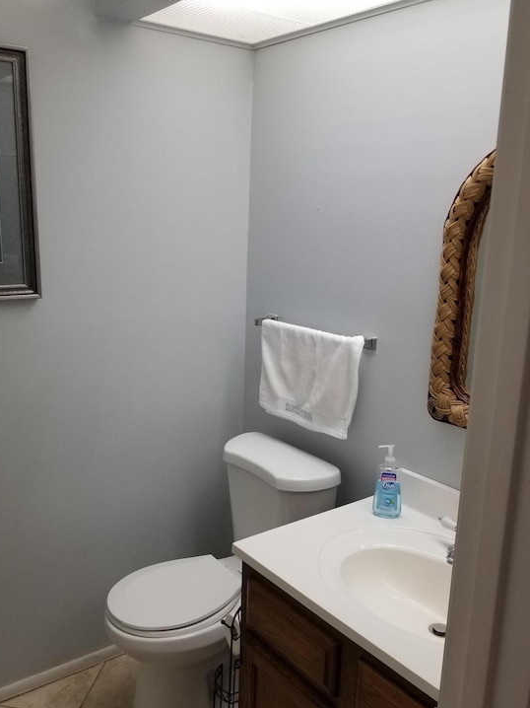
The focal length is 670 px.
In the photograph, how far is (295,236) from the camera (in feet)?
7.32

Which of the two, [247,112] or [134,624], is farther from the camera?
[247,112]

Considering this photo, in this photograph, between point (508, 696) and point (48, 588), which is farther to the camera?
point (48, 588)

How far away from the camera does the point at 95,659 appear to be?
2.36 metres

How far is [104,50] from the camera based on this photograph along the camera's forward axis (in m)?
1.99

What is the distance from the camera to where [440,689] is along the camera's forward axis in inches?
33.1

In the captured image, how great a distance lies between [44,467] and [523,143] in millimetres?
1847

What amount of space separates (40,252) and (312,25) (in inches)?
42.0

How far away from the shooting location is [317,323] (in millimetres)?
2181

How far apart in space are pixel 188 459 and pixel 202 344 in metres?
0.43

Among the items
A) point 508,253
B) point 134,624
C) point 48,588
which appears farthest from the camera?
point 48,588

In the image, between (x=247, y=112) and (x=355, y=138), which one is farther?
(x=247, y=112)

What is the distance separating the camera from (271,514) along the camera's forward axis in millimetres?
2069

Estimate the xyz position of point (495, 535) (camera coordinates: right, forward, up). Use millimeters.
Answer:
(254, 737, -201)

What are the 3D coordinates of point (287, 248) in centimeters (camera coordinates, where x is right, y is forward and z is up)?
(8, 227, 36)

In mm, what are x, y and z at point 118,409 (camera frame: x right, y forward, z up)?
(-498, 2255, -190)

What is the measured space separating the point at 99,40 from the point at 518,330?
1.74m

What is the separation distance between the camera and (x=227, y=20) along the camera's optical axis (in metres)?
2.04

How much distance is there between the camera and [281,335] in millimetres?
2213

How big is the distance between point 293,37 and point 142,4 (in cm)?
52

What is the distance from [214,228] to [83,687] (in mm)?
1642

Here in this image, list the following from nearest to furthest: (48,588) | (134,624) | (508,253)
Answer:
(508,253) → (134,624) → (48,588)

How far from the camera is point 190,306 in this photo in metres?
2.35
